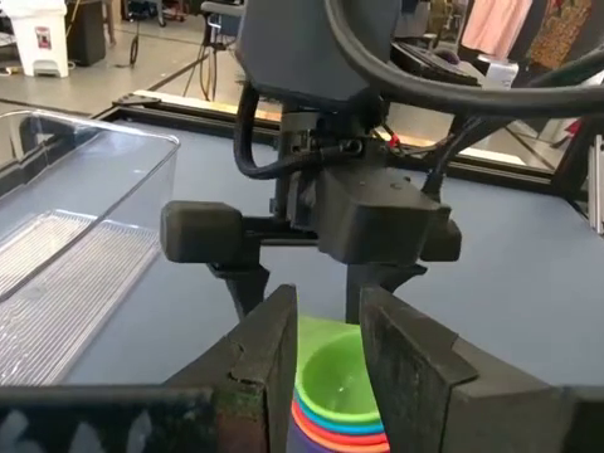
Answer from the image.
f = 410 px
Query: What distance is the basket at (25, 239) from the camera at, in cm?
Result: 36.7 centimeters
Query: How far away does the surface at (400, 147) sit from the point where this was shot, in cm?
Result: 70.8 centimeters
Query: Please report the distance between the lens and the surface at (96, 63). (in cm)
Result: 424.4 centimeters
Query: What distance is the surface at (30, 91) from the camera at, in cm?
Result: 325.9 centimeters
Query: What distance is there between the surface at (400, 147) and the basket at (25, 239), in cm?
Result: 56.4 centimeters
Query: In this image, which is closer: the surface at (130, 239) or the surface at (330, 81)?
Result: The surface at (330, 81)
